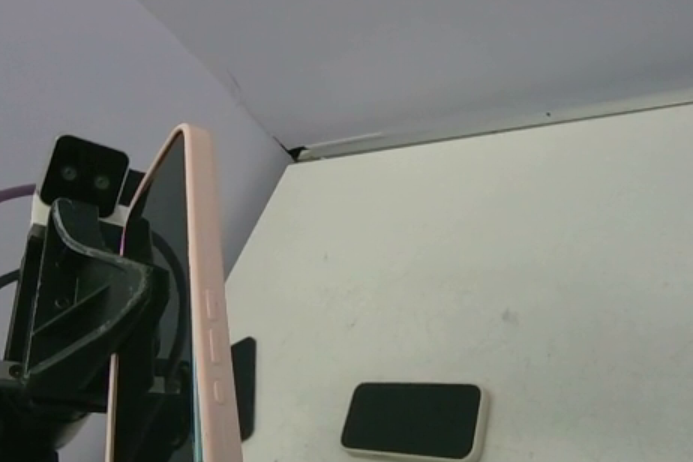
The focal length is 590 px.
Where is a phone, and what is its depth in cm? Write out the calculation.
Location: (431, 423)
Endpoints: (413, 461), (416, 383)
Size in the image = sqrt((416 - 413)^2 + (461 - 383)^2) = 78 px
Real size ≈ 6.3 cm
Depth = focal length * real size / size in the image = 590 * 6.3 / 78 = 47.7 cm
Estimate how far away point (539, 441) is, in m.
0.437
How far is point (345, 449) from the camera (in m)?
0.530
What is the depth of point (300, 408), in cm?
57.5
